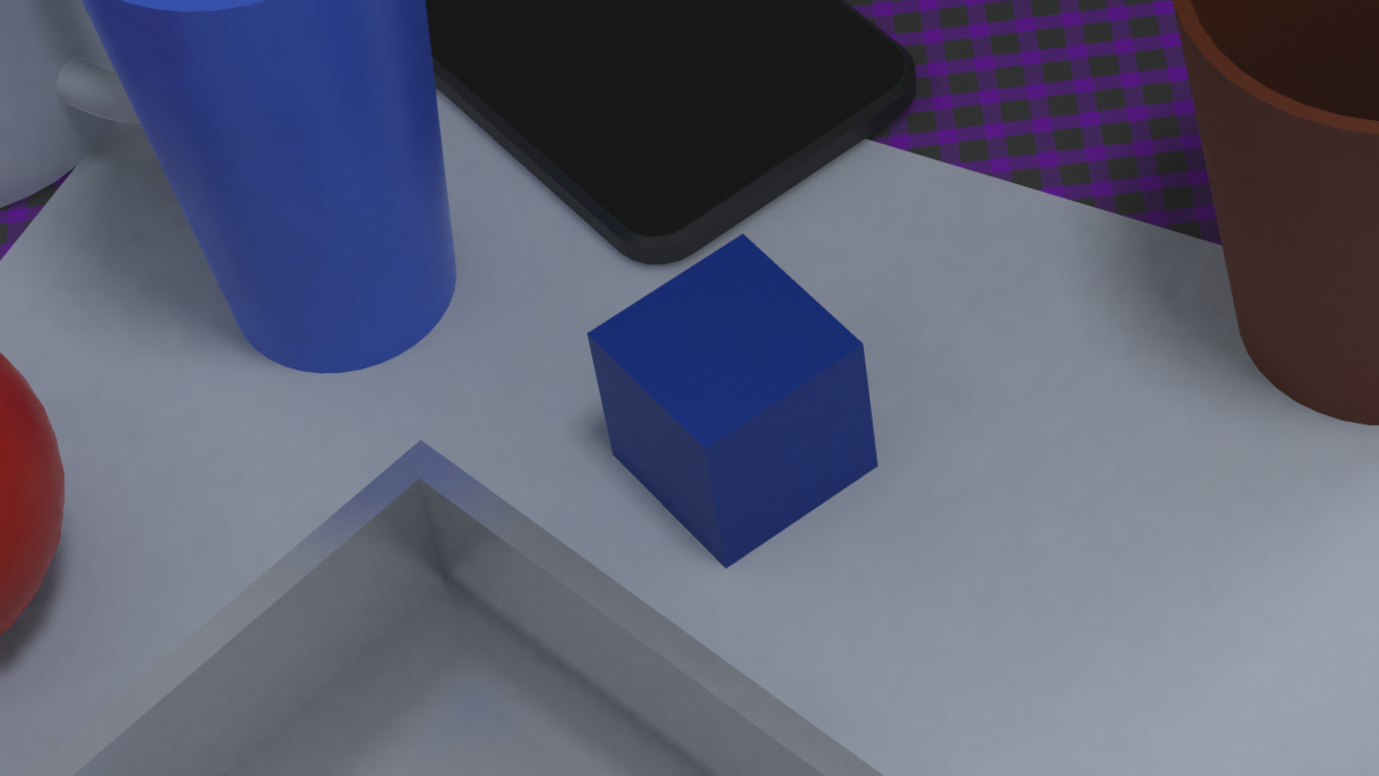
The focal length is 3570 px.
Question: Is the camera more than 37 centimetres away from the point at (733,518)? Reply YES or NO.
Answer: YES

Question: Estimate how far from the lens the block at (735,399) is. Answer in a sentence.
Answer: The z-distance from the camera to the block at (735,399) is 64.6 centimetres.

Question: How far off is the block at (735,399) from the point at (698,592)? Answer in a sentence.
Answer: From the point at (698,592) to the block at (735,399) it is 4.1 centimetres.

Question: Please verify whether the lens is less than 30 centimetres from the point at (195,737). Reply YES or NO.
Answer: NO

Question: Let me know the depth of the point at (354,534). Answer in a sentence.
Answer: From where the picture was taken, the point at (354,534) is about 64.0 centimetres away.

Question: Depth estimate for the point at (642,460), please. Answer in a sentence.
Answer: The picture puts the point at (642,460) at a depth of 67.4 centimetres.

Question: what is distance of the point at (698,592) to the camera
Answer in a sentence.
Answer: Judging by eye, the point at (698,592) is 66.5 centimetres from the camera.

